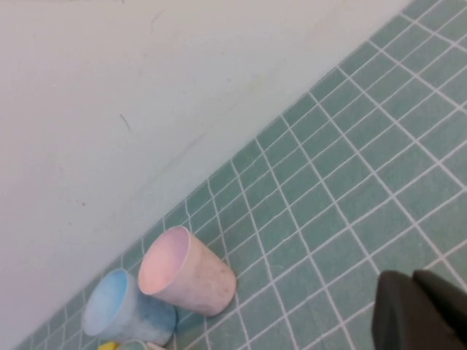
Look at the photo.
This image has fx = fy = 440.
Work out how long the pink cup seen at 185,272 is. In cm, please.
~10.4 centimetres
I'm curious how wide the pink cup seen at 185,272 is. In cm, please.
~6.5 centimetres
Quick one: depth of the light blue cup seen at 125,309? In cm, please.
~45.1 centimetres
